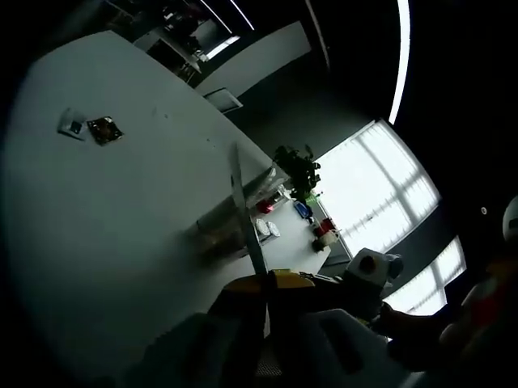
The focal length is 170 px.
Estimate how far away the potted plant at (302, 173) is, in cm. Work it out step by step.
Actual size ≈ 32.0 cm
Edge pixels: (289, 147), (311, 191)
Apparent size = √((311 − 289)² + (191 − 147)²) = 49 px
Distance from the camera = focal length × actual size / apparent size = 170 × 32.0 / 49 = 111.0 cm
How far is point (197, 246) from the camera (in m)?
0.268
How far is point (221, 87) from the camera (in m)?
2.428
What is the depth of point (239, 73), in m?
2.313
